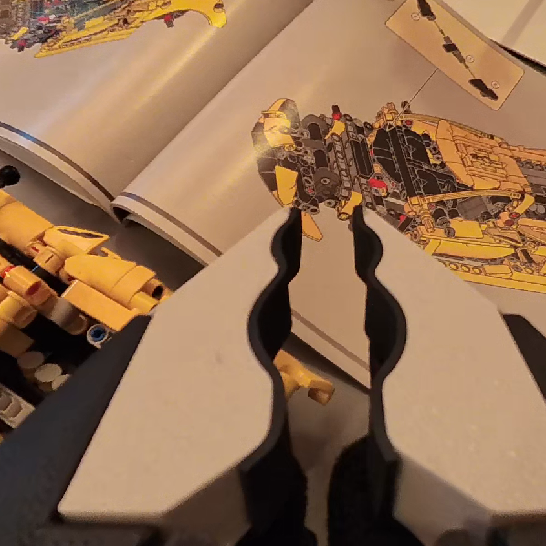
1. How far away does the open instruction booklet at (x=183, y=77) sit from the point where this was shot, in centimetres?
25.9
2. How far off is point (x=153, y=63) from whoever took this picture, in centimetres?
25.9
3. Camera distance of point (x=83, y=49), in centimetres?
28.5
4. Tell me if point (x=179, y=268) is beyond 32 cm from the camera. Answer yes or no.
No
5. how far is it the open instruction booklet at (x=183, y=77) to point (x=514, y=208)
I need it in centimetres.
17.0
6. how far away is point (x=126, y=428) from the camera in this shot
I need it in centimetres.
7.7
